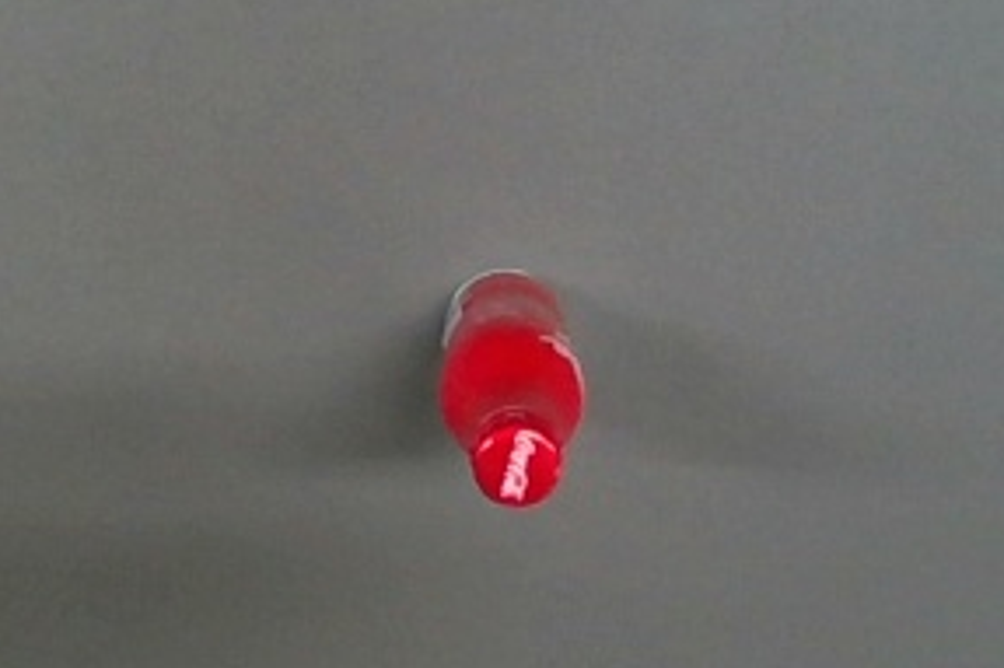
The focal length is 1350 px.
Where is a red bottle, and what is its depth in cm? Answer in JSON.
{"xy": [508, 365], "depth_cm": 46.4}
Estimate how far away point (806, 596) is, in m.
0.63
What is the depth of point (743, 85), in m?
0.57
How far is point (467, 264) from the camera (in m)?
0.59
